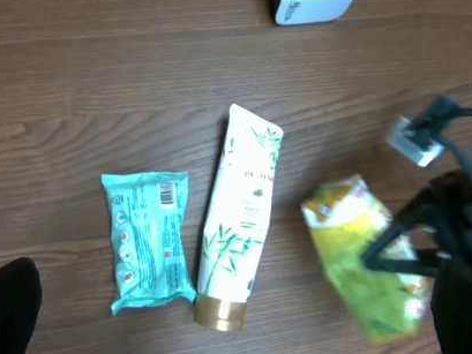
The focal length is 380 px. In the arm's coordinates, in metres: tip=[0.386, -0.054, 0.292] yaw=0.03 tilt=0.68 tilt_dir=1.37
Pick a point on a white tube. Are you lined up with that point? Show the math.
White tube: at (237, 219)
Where the gripper would land if it went straight down: (176, 240)
Gap right in the image ≈ 0.057 m
Gap up in the image ≈ 0.020 m
Image right, in the arm's axes = (cos(yaw), sin(yaw)) = (cos(0.03), sin(0.03)) = (1.000, 0.030)
Image up, in the arm's axes = (-sin(yaw), cos(yaw)) = (-0.030, 1.000)
Move = gap right * image right + gap up * image up = 0.057 * (1.000, 0.030) + 0.020 * (-0.030, 1.000) = (0.056, 0.022) m
New position = tip + move = (0.386, -0.054) + (0.056, 0.022) = (0.442, -0.032) m
Length of the move = sqrt(0.056^2 + 0.022^2) = 0.060 m
Lined up (within 0.02 m)? 0.060 >= 0.02, so no
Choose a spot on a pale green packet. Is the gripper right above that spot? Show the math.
Pale green packet: at (148, 196)
Where the gripper would land if it went straight down: (176, 240)
Gap right in the image ≈ -0.029 m
Gap up in the image ≈ 0.042 m
Image right, in the arm's axes = (cos(yaw), sin(yaw)) = (cos(0.03), sin(0.03)) = (1.000, 0.030)
Image up, in the arm's axes = (-sin(yaw), cos(yaw)) = (-0.030, 1.000)
Move = gap right * image right + gap up * image up = -0.029 * (1.000, 0.030) + 0.042 * (-0.030, 1.000) = (-0.030, 0.041) m
New position = tip + move = (0.386, -0.054) + (-0.030, 0.041) = (0.356, -0.013) m
Length of the move = sqrt((-0.030)^2 + 0.041^2) = 0.051 m
Lined up (within 0.02 m)? 0.051 >= 0.02, so no
